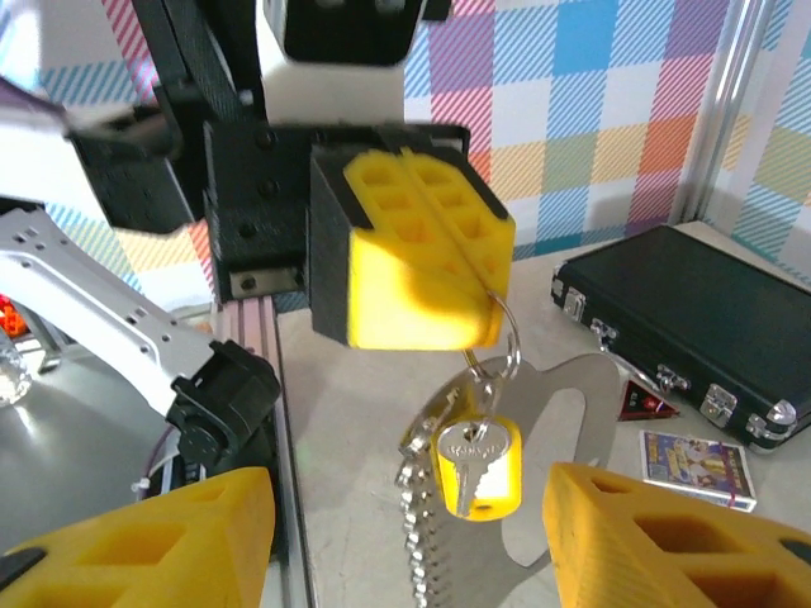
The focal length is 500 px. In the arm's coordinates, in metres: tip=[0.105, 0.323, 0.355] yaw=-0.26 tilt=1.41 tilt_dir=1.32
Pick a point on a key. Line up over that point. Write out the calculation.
Key: pixel (479, 462)
Spot straight below the gripper: below the image
Error right in the image: about 0.016 m
Error up in the image: about 0.015 m
Image right, in the arm's axes = (cos(yaw), sin(yaw)) = (cos(-0.26), sin(-0.26)) = (0.966, -0.257)
Image up, in the arm's axes = (-sin(yaw), cos(yaw)) = (0.257, 0.966)
Move = error right * image right + error up * image up = 0.016 * (0.966, -0.257) + 0.015 * (0.257, 0.966) = (0.019, 0.010) m
Goal = tip + move = (0.105, 0.323) + (0.019, 0.010) = (0.124, 0.333) m
Length of the move = sqrt(0.019^2 + 0.010^2) = 0.021 m
Lined up to begin with (within 0.02 m)? 0.021 >= 0.02, so no
